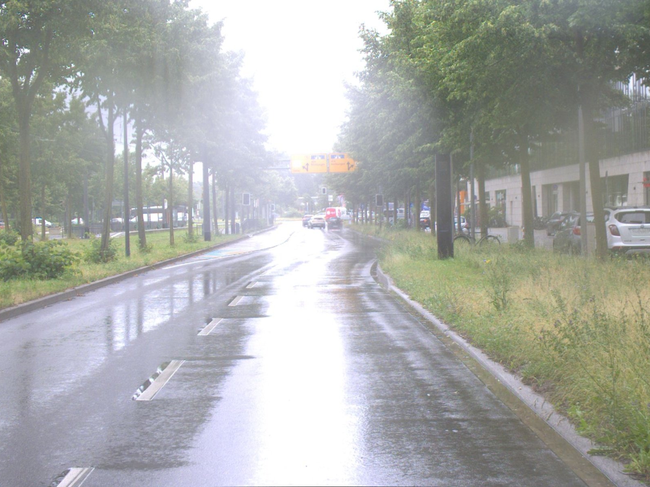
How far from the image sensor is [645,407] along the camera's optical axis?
27.4 ft

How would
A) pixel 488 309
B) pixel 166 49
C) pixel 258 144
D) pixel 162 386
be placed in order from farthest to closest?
1. pixel 258 144
2. pixel 166 49
3. pixel 488 309
4. pixel 162 386

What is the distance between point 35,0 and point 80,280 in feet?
17.9

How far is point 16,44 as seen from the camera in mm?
26689

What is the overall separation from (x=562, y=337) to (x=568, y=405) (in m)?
1.22

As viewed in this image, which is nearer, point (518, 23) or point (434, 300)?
point (434, 300)

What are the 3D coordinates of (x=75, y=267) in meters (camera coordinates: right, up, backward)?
(-5.18, -0.49, -28.88)

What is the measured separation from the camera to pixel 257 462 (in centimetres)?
844

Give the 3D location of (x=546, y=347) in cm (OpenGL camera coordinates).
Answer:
(195, -91, -1226)

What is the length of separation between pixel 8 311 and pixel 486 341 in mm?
7646

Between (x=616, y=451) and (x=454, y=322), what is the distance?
964cm

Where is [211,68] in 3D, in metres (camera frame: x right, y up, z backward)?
(-3.94, 6.01, -48.07)

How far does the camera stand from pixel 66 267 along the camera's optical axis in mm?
28894

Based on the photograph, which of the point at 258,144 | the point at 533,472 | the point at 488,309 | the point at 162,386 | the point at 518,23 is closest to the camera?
the point at 533,472

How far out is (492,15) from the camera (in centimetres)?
2717

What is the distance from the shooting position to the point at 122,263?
34036mm

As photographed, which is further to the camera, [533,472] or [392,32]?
[392,32]

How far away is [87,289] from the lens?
26102 millimetres

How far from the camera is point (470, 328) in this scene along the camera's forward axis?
16.7 meters

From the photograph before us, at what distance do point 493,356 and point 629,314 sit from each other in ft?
5.02

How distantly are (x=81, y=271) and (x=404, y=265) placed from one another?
8.74 metres

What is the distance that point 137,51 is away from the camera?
37822mm

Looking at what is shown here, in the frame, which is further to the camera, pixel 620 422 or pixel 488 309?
pixel 488 309
